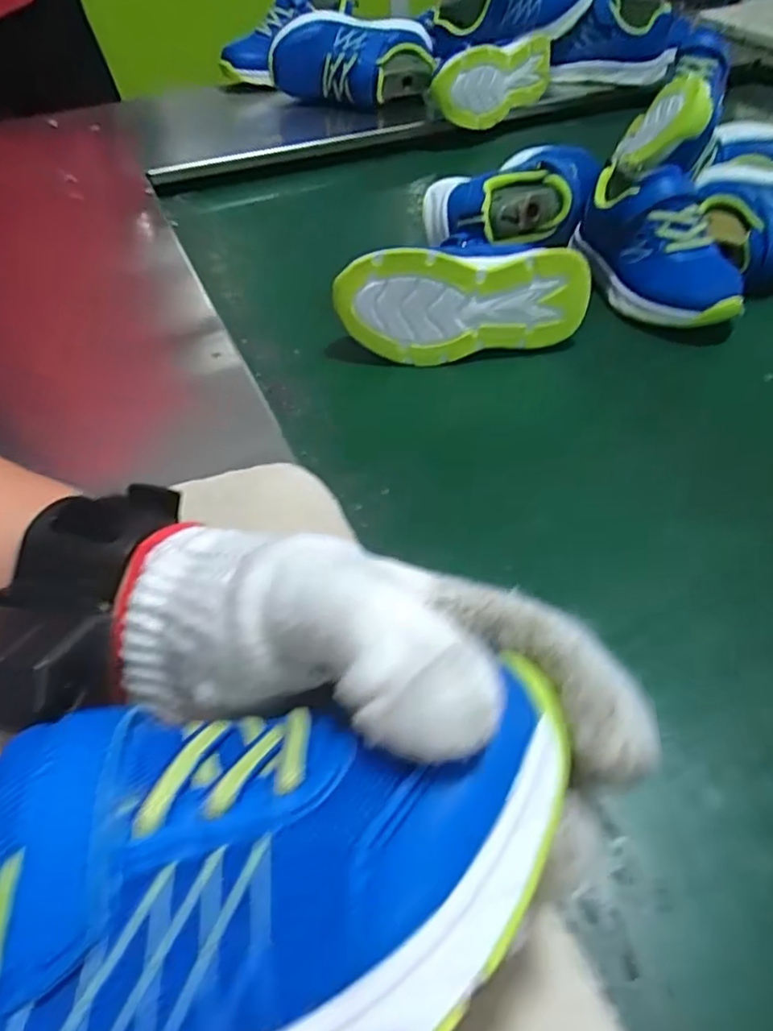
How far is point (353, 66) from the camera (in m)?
0.705
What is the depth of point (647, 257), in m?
0.438
